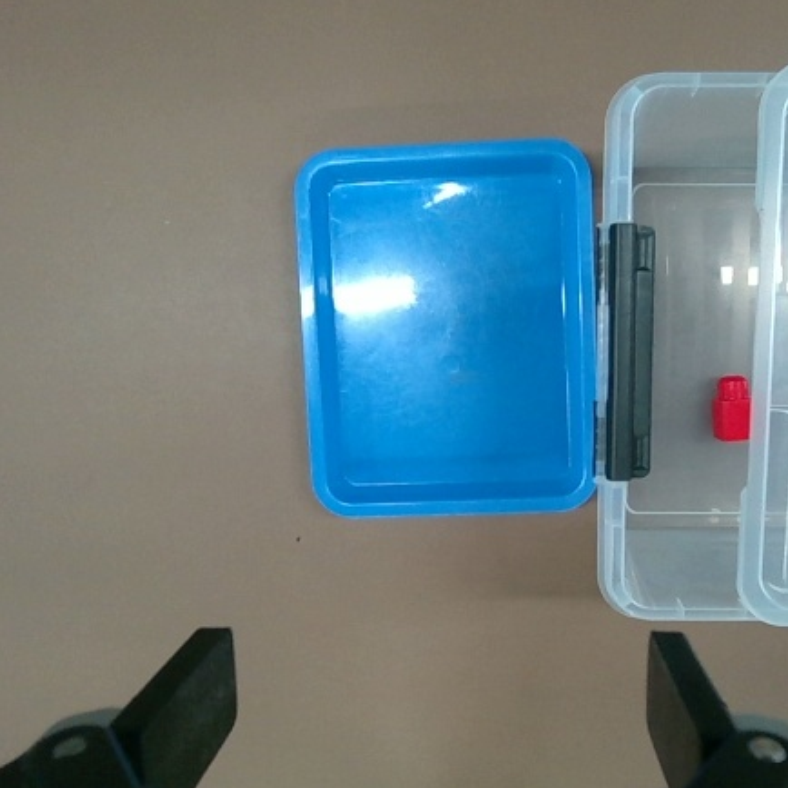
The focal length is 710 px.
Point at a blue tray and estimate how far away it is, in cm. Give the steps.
Position in the image: (445, 255)
Endpoints: (441, 146), (457, 512)
Span in the image = √((457 - 441)² + (512 - 146)²) = 366 px
Real span ≈ 32.8 cm
Depth = focal length × real span / span in the image = 710 × 32.8 / 366 = 63.6 cm
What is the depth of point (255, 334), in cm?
65.9
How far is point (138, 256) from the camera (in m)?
0.654
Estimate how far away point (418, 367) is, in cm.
66.1
